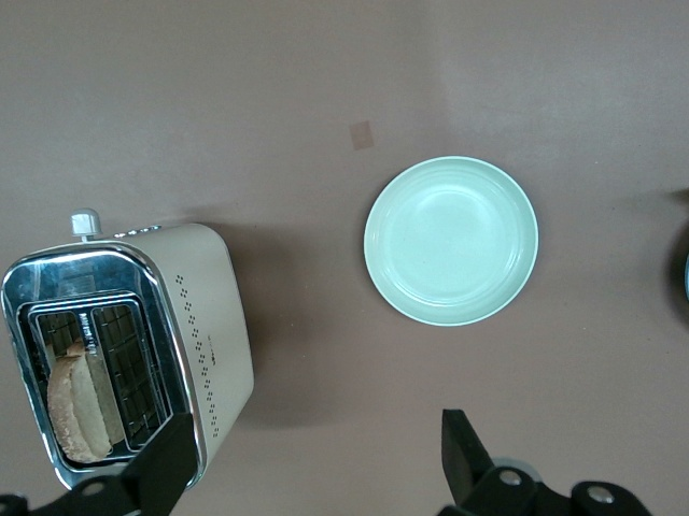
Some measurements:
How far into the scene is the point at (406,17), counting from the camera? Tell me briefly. The scene depth at the point at (406,17) is 46 cm.
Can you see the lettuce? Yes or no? No.
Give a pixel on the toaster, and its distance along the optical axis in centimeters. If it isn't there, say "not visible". (204,332), 41 cm
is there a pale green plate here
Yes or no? Yes.
